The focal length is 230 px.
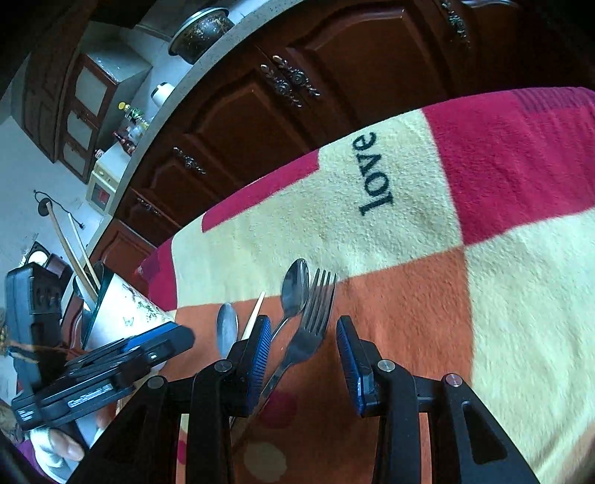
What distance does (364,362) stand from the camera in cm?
8.1

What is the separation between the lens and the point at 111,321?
0.627 feet

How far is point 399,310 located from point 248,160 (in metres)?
0.641

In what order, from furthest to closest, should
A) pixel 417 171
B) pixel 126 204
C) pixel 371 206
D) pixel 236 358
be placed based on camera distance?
1. pixel 126 204
2. pixel 371 206
3. pixel 417 171
4. pixel 236 358

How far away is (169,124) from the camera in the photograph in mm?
512

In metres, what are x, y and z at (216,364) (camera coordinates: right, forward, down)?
(-0.031, 0.076, 0.037)

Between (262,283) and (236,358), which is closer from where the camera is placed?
(236,358)

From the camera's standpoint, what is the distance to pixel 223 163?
2.104 ft

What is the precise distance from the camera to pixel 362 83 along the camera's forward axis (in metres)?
0.375

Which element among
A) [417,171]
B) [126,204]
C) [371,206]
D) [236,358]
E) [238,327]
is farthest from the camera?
[126,204]

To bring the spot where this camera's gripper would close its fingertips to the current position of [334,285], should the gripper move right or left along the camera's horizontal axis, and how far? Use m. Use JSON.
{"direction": "right", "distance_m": 0.023}

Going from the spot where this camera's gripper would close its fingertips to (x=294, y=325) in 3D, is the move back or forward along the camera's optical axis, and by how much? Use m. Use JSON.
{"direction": "forward", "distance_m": 0.032}

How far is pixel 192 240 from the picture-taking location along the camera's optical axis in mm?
266

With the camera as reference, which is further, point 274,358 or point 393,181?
point 274,358

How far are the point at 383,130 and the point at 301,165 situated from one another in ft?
0.232

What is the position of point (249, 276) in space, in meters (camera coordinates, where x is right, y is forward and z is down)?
(-0.047, 0.211, 0.010)

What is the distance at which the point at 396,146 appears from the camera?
125 millimetres

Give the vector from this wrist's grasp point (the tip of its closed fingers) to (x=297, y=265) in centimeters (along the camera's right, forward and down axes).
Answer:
(-0.3, 4.6, -3.6)

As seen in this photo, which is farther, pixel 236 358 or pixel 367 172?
pixel 367 172

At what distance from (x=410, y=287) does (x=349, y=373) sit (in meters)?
0.065

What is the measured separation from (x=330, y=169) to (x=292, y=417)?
17.0 centimetres

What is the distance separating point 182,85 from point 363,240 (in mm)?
610

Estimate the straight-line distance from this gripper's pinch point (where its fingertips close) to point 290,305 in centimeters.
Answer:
4.4

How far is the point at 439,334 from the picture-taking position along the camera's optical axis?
99 mm

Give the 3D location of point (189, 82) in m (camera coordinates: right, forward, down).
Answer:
(-0.275, 0.387, -0.457)

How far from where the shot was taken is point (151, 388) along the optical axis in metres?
0.059

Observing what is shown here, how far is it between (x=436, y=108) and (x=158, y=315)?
0.363m
